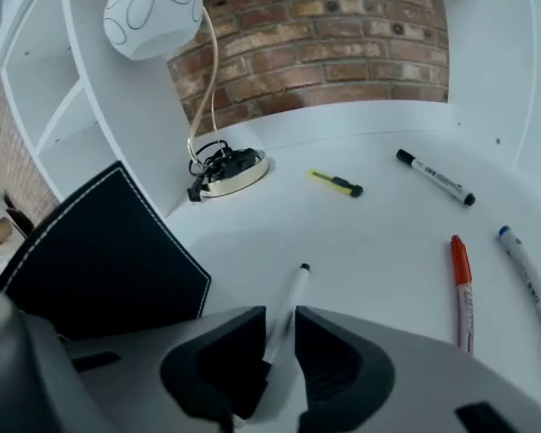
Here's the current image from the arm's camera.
**Question:** hey which is further back, the surface at 313,215 or the black cap @ 305,267
**Answer:** The surface at 313,215

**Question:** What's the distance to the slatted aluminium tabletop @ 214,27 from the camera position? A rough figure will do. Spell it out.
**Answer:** Slatted aluminium tabletop not found

**Question:** What's the distance from my viewpoint to the surface at 271,86? A rough figure will do. Spell it out.
**Answer:** Thirty-eight centimetres

